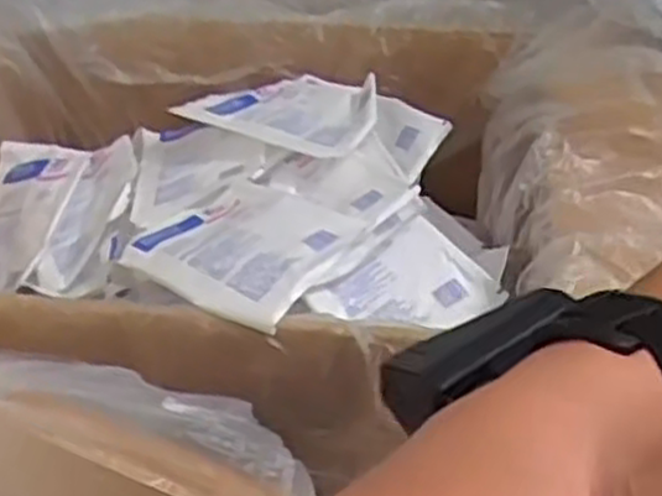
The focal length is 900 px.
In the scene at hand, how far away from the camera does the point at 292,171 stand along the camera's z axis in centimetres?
81.7

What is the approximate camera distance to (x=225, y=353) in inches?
25.27

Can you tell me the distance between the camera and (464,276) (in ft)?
2.347

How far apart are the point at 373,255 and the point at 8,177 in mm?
414

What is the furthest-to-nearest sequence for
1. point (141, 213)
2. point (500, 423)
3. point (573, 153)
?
point (141, 213) > point (573, 153) > point (500, 423)

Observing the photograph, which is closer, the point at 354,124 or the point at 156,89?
the point at 354,124

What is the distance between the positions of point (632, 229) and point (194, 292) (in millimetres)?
317

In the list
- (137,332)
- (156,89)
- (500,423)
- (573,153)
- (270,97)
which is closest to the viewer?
(500,423)

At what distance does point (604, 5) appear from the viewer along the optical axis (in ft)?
2.429

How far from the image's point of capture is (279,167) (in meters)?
0.815

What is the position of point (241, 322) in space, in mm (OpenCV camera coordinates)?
(-61, 51, 620)

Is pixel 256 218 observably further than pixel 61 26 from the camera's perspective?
No

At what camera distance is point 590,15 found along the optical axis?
751 millimetres

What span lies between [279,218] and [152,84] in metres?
0.385

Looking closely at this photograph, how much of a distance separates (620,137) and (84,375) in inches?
17.68

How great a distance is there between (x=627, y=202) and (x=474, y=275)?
0.129m

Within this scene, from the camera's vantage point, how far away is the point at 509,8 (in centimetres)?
92.2

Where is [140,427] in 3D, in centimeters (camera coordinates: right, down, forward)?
(-11.7, 11.0, 55.7)

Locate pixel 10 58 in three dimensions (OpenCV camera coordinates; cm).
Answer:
(-33.4, -19.8, 94.5)

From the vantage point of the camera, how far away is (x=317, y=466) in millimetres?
683

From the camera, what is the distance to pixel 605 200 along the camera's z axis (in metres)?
0.670

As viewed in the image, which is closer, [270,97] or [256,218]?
[256,218]

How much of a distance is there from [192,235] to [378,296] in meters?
0.153
